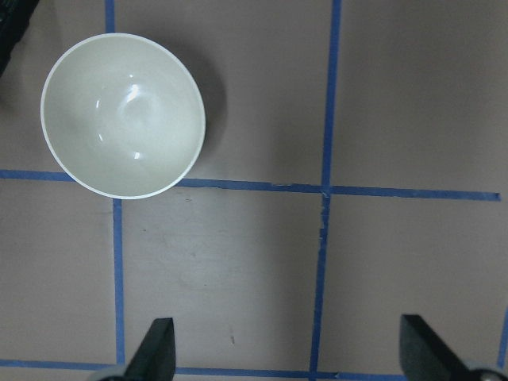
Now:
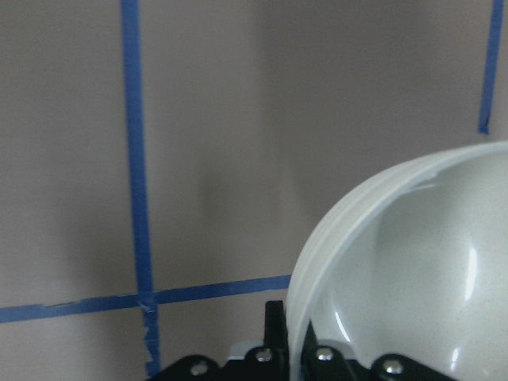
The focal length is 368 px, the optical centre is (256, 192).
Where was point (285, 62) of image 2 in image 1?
[424, 57]
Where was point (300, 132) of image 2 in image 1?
[428, 99]
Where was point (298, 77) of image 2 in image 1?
[431, 66]
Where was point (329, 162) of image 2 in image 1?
[444, 119]
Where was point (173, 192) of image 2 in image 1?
[350, 128]
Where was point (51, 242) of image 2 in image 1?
[282, 148]
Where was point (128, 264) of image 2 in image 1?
[319, 167]
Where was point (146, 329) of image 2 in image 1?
[323, 207]
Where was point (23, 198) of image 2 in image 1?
[273, 122]
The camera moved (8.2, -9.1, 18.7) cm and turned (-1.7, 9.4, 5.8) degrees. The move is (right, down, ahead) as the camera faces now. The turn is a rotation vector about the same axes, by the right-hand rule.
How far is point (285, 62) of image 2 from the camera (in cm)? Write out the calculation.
In image 1: (424, 57)
Lens distortion: small
Without the rotation = (424, 57) rotated by (1.7, -9.4, -5.8) degrees = (343, 40)
Shift in x = 343 - 285 = 58 px
Pixels from centre = 343 - 256 = 87 px
Depth = (focal length × move right - pixels from centre × move ahead) / shift = (368 × 8.2 - 87 × 18.7) / 58 = (3017.6 - 1626.9) / 58 = 1390.7 / 58 = 24.0 cm
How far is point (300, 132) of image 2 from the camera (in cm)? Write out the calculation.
In image 1: (428, 99)
Lens distortion: small
Without the rotation = (428, 99) rotated by (1.7, -9.4, -5.8) degrees = (350, 80)
Shift in y = 80 - 132 = -52 px
Pixels from centre = 80 - 192 = -112 px
Depth = (focal length × move down - pixels from centre × move ahead) / shift = (368 × (-9.1) - (-112) × 18.7) / (-52) = (-3348.8 - (-2094.4)) / (-52) = -1254.4 / (-52) = 24.1 cm
